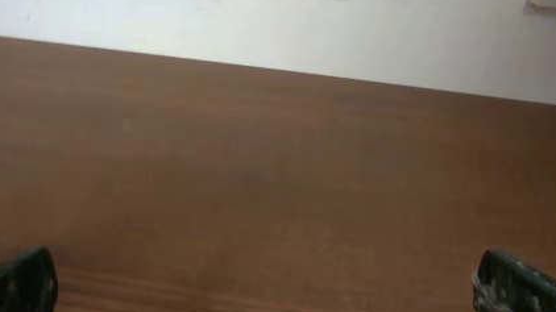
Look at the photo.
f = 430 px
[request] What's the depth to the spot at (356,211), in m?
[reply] approximately 0.38 m
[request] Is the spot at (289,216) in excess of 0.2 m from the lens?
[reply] yep
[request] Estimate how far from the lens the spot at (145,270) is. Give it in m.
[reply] approximately 0.30 m
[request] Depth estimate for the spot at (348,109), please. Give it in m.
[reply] approximately 0.54 m
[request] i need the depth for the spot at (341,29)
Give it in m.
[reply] approximately 0.58 m
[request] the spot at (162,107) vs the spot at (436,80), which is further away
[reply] the spot at (436,80)
